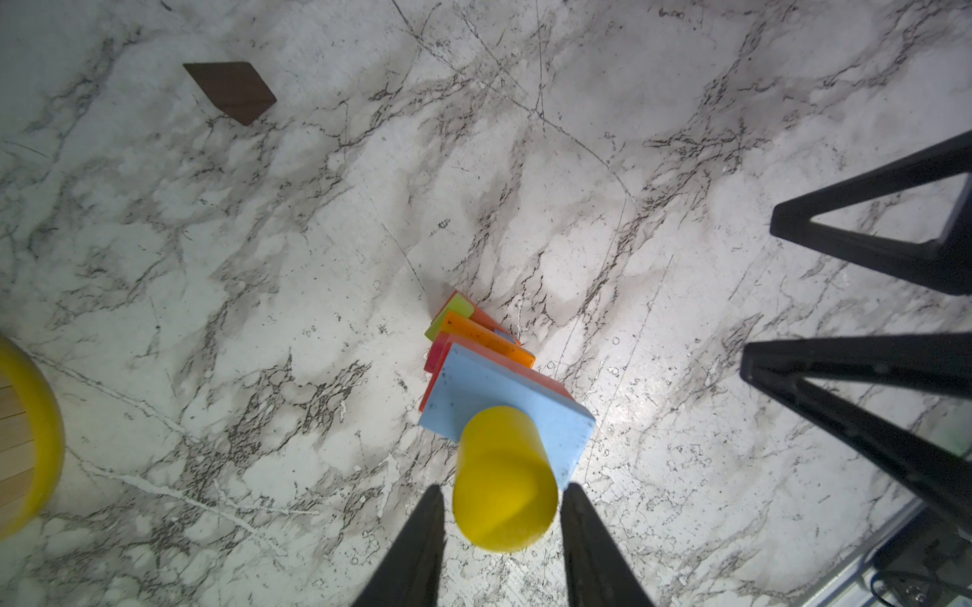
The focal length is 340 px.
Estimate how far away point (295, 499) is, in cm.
25.7
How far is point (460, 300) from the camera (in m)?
0.210
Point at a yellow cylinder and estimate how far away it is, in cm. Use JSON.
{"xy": [504, 496], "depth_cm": 9.2}
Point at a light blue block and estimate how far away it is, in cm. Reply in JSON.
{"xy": [477, 384], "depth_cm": 12.1}
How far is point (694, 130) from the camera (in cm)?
25.2
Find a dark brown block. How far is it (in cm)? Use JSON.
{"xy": [231, 83], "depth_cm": 21.4}
